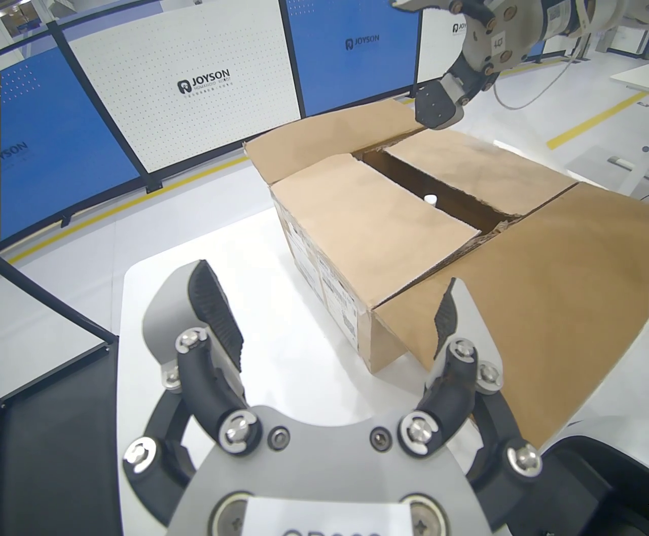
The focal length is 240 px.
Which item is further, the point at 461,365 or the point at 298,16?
the point at 298,16

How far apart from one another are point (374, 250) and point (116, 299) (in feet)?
5.137

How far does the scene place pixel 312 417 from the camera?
286 millimetres

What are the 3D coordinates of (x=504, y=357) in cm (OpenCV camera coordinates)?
(10.9, 5.6, 14.8)

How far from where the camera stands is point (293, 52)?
1963mm

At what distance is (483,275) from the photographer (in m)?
0.193

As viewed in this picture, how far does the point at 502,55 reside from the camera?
0.655 ft

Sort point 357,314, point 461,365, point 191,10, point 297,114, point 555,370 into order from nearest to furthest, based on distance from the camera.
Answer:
point 461,365
point 555,370
point 357,314
point 191,10
point 297,114

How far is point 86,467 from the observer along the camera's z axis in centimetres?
43.9

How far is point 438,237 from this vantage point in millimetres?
223

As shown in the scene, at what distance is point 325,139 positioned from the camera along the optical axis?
14.82 inches

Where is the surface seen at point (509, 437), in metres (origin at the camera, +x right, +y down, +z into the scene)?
(0.051, 0.049, 0.065)

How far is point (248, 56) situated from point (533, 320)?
252.2cm

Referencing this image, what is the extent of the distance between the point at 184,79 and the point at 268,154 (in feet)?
6.900

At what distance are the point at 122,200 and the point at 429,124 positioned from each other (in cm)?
255.4

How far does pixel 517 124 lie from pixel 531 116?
1.001ft

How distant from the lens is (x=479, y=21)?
171 millimetres

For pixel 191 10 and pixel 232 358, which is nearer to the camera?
pixel 232 358

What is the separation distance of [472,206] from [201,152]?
7.945ft

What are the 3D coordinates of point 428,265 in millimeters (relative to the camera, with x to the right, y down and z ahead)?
(84, -3, 206)

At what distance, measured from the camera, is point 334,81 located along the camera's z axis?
89.39 inches

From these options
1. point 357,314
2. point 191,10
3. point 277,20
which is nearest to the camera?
point 357,314

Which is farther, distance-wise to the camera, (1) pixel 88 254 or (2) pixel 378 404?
(1) pixel 88 254
